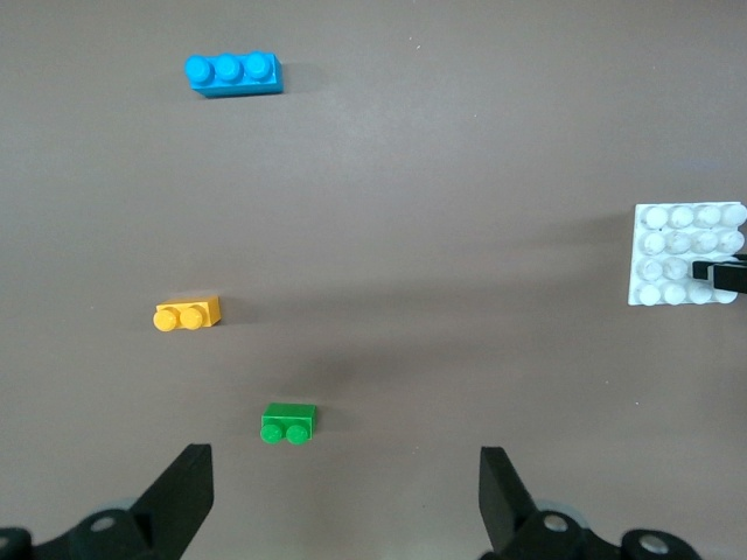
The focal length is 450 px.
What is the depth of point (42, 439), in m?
0.605
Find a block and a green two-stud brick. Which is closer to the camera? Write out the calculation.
Block: pixel (229, 75), depth ~ 47.8 cm
Green two-stud brick: pixel (292, 422), depth ~ 56.0 cm
Compare the depths: 47.8 < 56.0
Closer: block
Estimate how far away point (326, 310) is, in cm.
57.6
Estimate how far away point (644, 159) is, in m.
0.545
